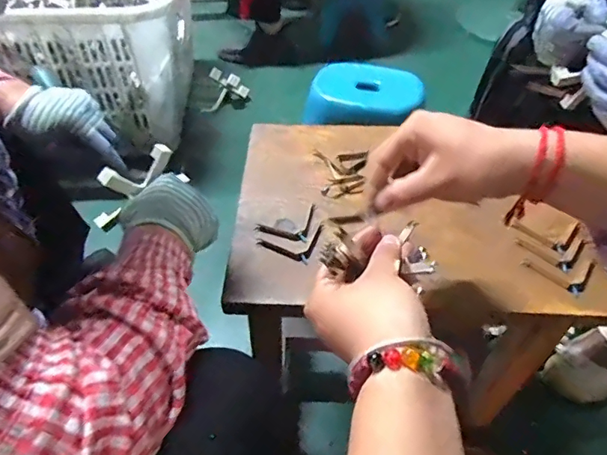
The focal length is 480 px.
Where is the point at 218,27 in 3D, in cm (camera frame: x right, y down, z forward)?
(-29.5, -69.1, 166.5)

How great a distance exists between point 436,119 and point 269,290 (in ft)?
0.738

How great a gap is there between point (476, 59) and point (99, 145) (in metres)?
1.470

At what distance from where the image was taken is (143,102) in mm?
1087

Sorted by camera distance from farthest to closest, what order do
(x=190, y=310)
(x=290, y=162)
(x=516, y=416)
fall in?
(x=516, y=416) → (x=290, y=162) → (x=190, y=310)

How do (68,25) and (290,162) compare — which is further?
(68,25)

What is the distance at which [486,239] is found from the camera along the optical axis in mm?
536

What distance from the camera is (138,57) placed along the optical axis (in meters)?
1.011

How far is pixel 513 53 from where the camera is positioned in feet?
2.380

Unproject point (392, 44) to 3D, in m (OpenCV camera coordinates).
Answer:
(0.312, -0.642, 1.706)

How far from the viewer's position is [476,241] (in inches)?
21.16

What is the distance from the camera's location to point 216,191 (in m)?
1.349

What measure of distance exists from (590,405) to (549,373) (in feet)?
0.242

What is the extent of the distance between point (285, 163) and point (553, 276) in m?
0.328

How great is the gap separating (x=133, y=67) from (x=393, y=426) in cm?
97.9

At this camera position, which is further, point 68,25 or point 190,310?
point 68,25

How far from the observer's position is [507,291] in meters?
0.496

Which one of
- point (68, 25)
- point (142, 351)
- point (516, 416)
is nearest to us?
point (142, 351)

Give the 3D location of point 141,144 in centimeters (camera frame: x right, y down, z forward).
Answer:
(-40.0, -20.4, 118.9)

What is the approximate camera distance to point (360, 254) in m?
0.374

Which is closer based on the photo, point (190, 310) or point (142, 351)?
point (142, 351)

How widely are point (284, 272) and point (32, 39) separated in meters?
0.819

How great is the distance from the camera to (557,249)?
515 millimetres
